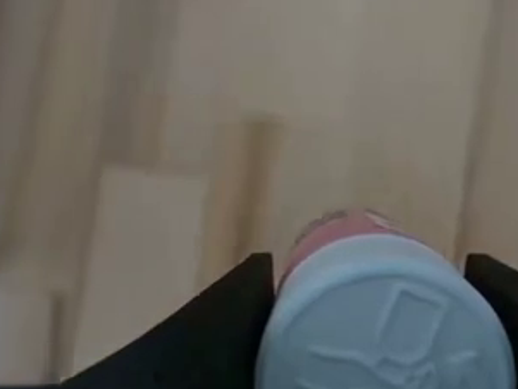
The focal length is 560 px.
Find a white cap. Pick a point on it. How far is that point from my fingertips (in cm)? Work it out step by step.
Where the fingertips would meet: at (377, 287), depth ≈ 11.0 cm
White cap: at (384, 365), depth ≈ 8.0 cm
Forward = object depth - fingertip depth = 8.0 - 11.0 = -3.0 cm
Right of the fingertips ≈ -0.2 cm
Down from the fingertips ≈ 0.6 cm
Total distance = sqrt(forward^2 + right^2 + down^2) = sqrt((-3.0)^2 + (-0.2)^2 + 0.6^2) = 3.1 cm
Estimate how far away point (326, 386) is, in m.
0.080
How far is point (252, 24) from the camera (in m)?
0.210
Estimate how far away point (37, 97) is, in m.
0.215
